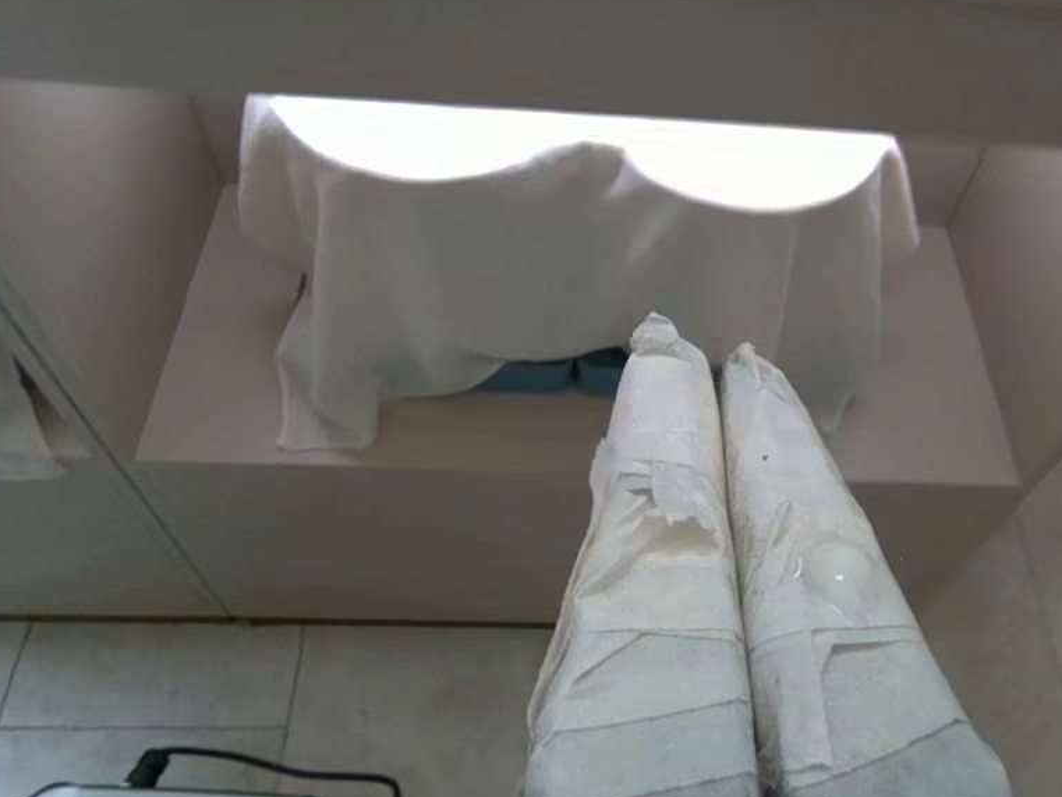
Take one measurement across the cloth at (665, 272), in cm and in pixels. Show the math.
True size: about 47.1 cm
Edge pixels: (310, 272), (881, 272)
Size in pixels = 881 - 310 = 571 px
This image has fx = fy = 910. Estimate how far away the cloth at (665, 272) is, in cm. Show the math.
Depth = focal length * true size / size in pixels = 910 * 47.1 / 571 = 75.1 cm
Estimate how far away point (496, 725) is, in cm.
108.1
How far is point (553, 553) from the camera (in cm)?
95.6
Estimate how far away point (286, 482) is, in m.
0.83
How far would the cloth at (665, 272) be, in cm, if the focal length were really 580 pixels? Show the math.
Depth = focal length * true size / size in pixels = 580 * 47.1 / 571 = 47.8 cm
